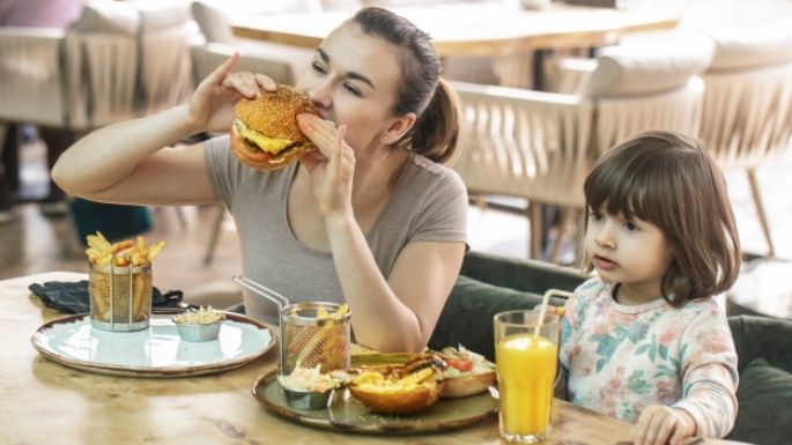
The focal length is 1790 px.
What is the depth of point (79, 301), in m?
2.543
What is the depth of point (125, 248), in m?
2.337
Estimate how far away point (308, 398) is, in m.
2.060
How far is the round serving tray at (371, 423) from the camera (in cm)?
204.9
